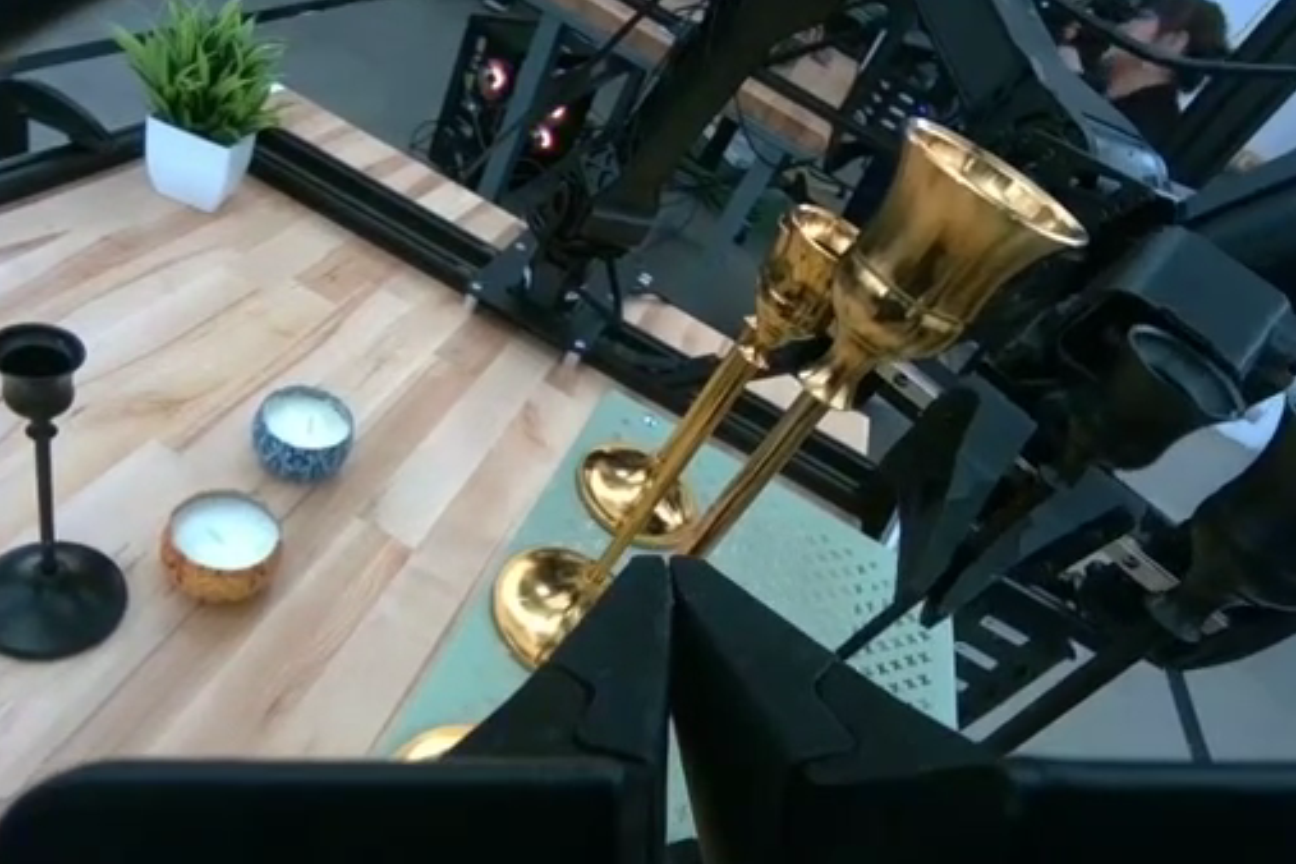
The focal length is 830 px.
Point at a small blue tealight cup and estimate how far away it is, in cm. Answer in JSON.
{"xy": [302, 417], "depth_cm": 55.8}
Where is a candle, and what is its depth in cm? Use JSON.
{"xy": [218, 550], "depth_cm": 46.4}
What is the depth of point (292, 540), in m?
0.53
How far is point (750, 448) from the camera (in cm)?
81.4
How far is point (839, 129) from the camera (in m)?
2.01
